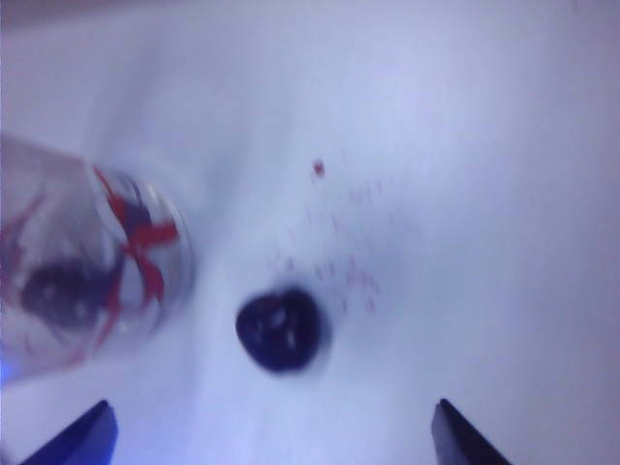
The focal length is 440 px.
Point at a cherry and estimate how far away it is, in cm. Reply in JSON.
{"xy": [281, 328], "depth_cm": 14.5}
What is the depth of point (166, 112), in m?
0.19
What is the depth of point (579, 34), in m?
0.14
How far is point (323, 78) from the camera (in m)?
0.17
